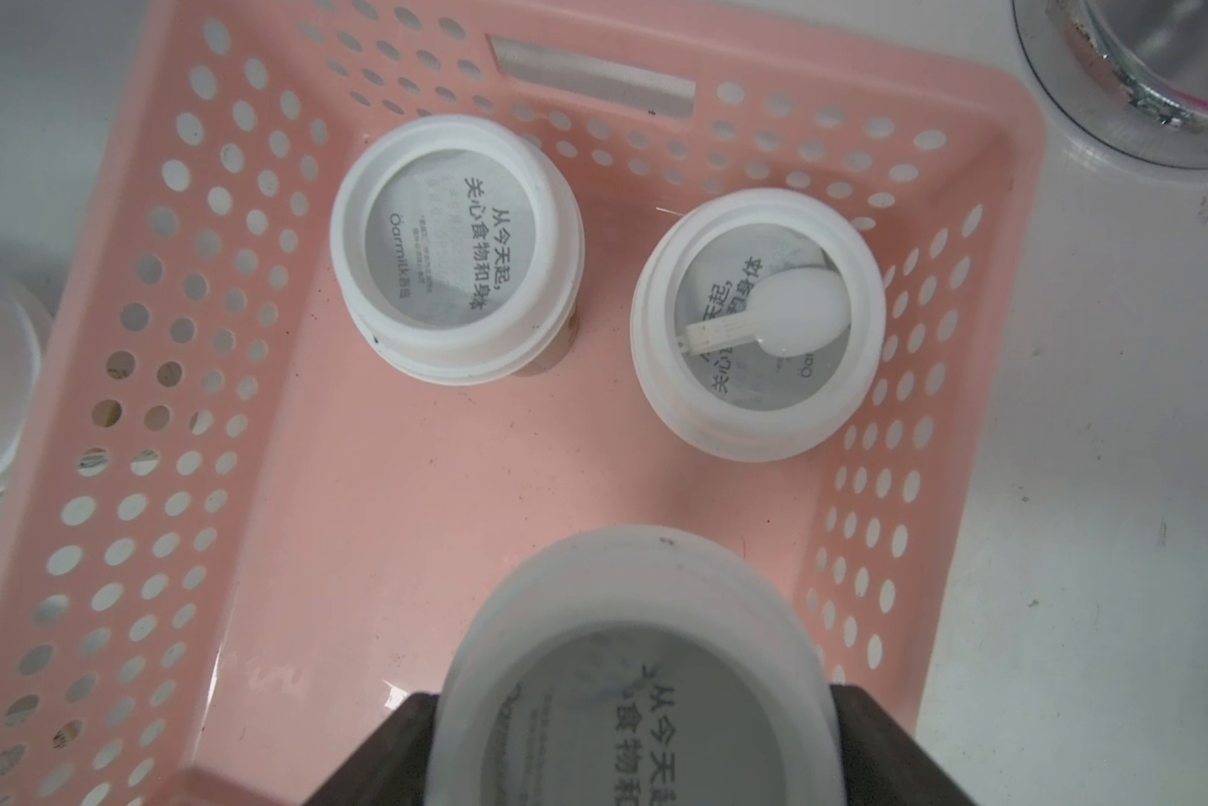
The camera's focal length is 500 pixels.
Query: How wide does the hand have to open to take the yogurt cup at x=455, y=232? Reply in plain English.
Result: It measures about 7.3 centimetres.
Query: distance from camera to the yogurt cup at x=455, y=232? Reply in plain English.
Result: 14.4 centimetres or so.
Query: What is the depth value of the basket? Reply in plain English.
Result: That's 21.9 centimetres.
